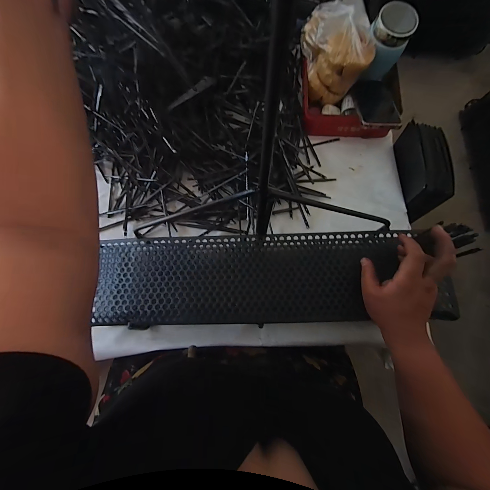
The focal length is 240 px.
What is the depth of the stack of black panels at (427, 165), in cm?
46.3
